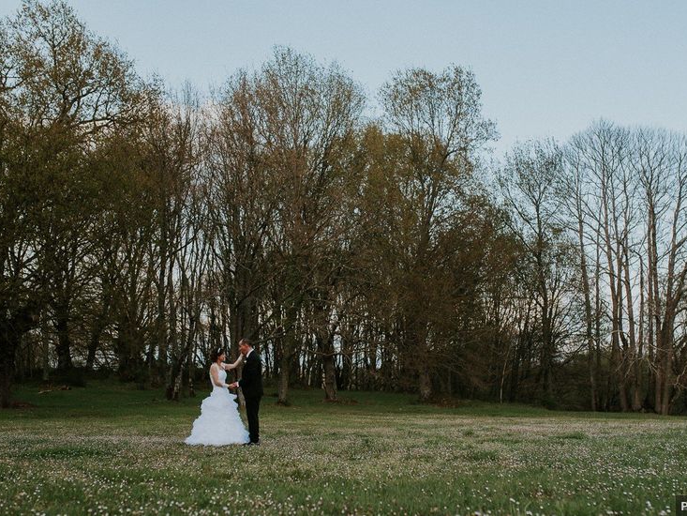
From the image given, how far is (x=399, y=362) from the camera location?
5453cm

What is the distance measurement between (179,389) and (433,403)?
19841 mm

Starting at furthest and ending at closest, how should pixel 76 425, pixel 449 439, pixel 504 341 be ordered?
1. pixel 504 341
2. pixel 76 425
3. pixel 449 439

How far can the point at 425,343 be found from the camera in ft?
161

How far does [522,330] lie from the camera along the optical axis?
6640 centimetres

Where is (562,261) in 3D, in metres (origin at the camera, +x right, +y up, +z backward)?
(20.06, -0.30, -59.76)

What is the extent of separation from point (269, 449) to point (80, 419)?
19717 mm

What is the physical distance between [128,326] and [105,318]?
3.63 meters

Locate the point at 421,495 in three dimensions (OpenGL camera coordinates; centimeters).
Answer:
(95, -291, -805)

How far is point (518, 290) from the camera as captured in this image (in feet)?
205

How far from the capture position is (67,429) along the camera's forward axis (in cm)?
2399

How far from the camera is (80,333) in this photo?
37265mm

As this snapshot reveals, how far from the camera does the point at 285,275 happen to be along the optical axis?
41.6 metres

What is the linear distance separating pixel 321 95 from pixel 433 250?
14.9 meters

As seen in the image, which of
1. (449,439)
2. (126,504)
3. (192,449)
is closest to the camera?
(126,504)

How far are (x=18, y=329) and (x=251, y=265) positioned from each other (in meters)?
13.5

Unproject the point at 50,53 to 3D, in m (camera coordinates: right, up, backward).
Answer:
(-18.21, 12.72, -41.35)

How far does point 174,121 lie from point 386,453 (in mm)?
41754

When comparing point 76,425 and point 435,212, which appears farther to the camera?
point 435,212

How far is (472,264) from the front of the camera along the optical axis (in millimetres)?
52084

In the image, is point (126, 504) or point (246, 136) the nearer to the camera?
point (126, 504)

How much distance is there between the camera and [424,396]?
173 ft

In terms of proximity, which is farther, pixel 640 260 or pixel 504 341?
pixel 504 341
